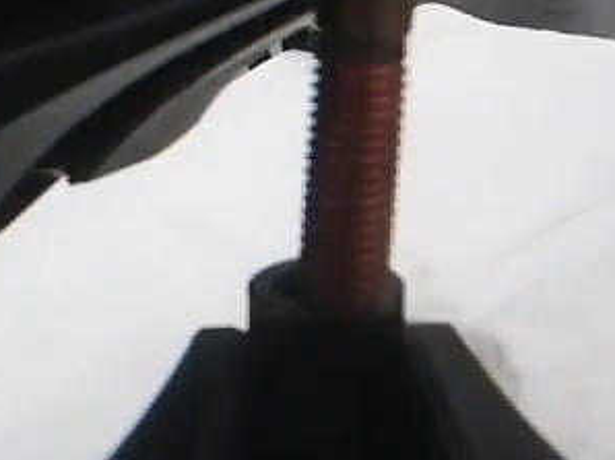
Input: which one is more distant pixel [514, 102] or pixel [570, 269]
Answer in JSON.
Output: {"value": "pixel [514, 102]"}
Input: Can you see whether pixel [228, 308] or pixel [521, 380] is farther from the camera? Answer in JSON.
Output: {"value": "pixel [228, 308]"}
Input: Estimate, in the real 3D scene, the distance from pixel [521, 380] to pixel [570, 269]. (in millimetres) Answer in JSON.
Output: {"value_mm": 77}
